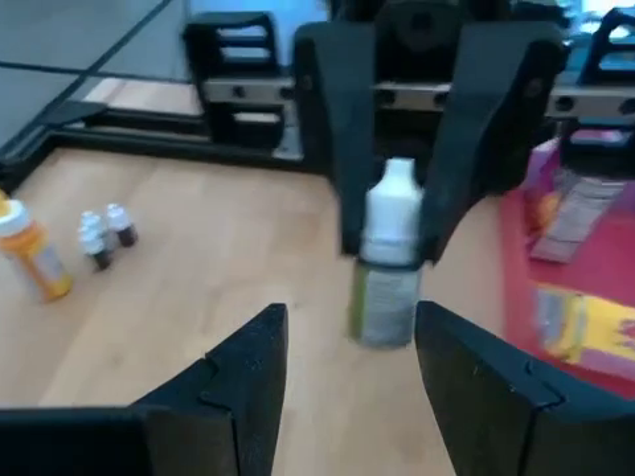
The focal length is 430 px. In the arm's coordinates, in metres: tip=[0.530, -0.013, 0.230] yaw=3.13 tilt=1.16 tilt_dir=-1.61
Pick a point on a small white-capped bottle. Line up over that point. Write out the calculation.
Small white-capped bottle: pixel (386, 277)
Where the gripper would land: (347, 323)
Offset right in the picture: about 0.008 m
Offset up in the picture: about 0.005 m
Picture right, in the arm's axes = (cos(yaw), sin(yaw)) = (cos(3.13), sin(3.13)) = (-1.000, 0.012)
Picture up, in the arm's axes = (-sin(yaw), cos(yaw)) = (-0.012, -1.000)
Move = offset right * picture right + offset up * picture up = 0.008 * (-1.000, 0.012) + 0.005 * (-0.012, -1.000) = (-0.008, -0.005) m
New position = tip + move = (0.530, -0.013) + (-0.008, -0.005) = (0.522, -0.018) m
Distance to move = sqrt((-0.008)^2 + (-0.005)^2) = 0.009 m
Lined up already (within 0.02 m)? 0.009 < 0.02, so yes
